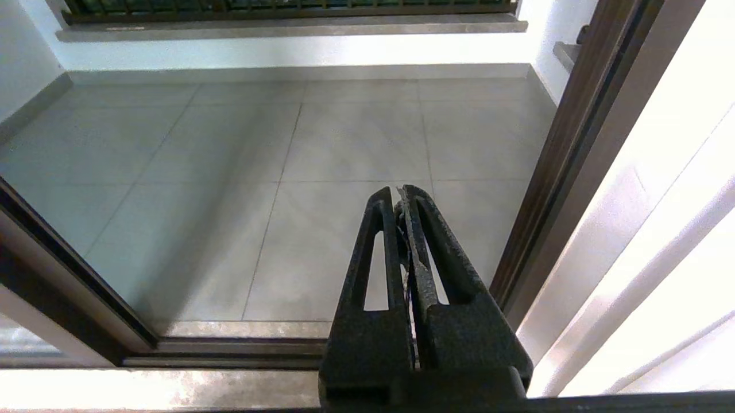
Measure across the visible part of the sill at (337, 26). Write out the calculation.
True size ~ 241.7 cm
Opposite edges: (56, 33), (527, 22)
Size in the image = sqrt((527 - 56)**2 + (33 - 22)**2) = 471 px
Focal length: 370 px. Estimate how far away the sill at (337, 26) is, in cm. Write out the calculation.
Distance from the camera = focal length * true size / size in the image = 370 * 241.7 / 471 = 189.9 cm
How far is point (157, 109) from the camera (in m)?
1.85
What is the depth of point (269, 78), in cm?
202.1
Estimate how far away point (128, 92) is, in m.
1.96
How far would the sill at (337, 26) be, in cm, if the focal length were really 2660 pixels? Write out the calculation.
Distance from the camera = focal length * true size / size in the image = 2660 * 241.7 / 471 = 1365.0 cm
